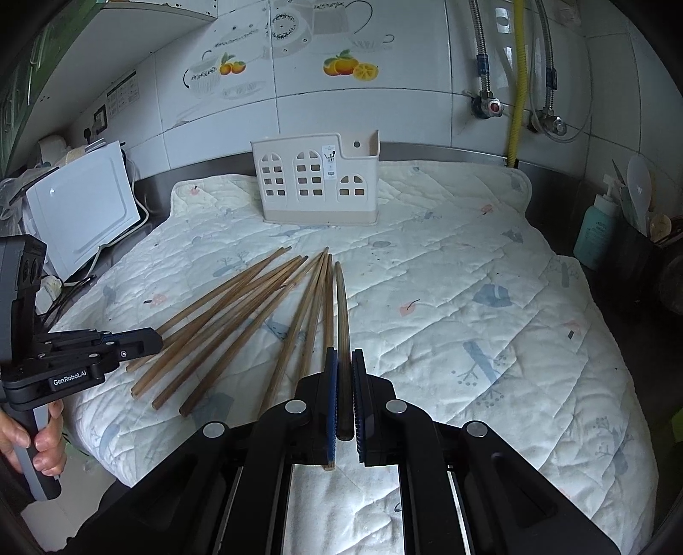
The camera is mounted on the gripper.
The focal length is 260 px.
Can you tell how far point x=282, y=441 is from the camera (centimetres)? Approximately 6.0 centimetres.
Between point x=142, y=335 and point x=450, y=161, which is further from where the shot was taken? That's point x=450, y=161.
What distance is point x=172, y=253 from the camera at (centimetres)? The camera is 36.9 centimetres from point x=172, y=253.
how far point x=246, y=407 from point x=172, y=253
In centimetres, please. Around 32.7 centimetres.
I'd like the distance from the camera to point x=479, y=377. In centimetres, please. Point x=479, y=377 sits about 17.1 centimetres away.
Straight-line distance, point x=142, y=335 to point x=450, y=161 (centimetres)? Around 50.5 centimetres.
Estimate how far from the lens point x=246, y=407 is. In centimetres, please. Its depth is about 16.6 centimetres.
